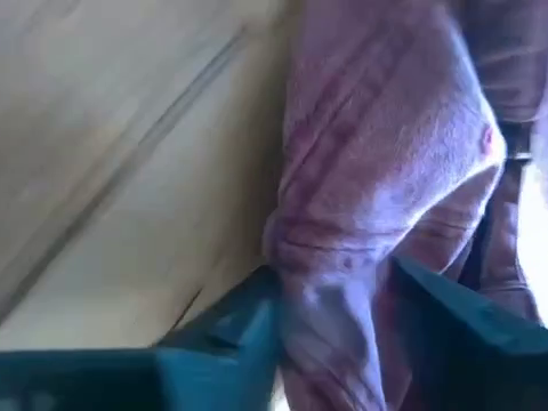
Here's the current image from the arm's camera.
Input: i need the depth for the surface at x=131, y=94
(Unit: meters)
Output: About 0.089 meters.
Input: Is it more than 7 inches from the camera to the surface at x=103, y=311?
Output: No.
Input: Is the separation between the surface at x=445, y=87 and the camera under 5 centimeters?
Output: No.
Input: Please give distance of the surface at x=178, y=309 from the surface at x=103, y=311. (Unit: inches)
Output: About 0.7 inches.
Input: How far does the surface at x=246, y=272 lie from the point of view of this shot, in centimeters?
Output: About 10.7 centimeters.
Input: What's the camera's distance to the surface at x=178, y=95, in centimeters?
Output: About 9.4 centimeters.
